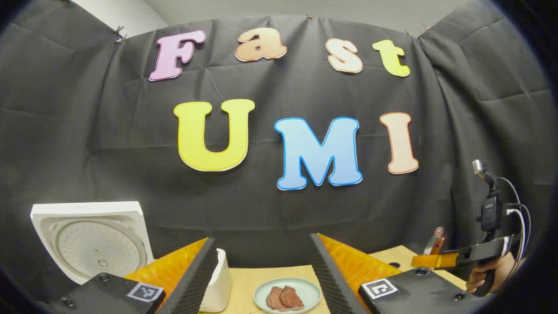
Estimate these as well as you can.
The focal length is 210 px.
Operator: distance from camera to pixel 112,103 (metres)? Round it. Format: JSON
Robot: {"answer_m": 0.77}
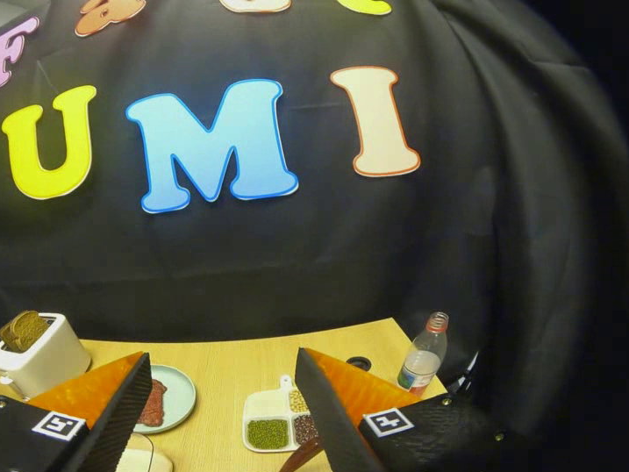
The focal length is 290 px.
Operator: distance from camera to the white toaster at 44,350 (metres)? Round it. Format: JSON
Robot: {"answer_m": 0.28}
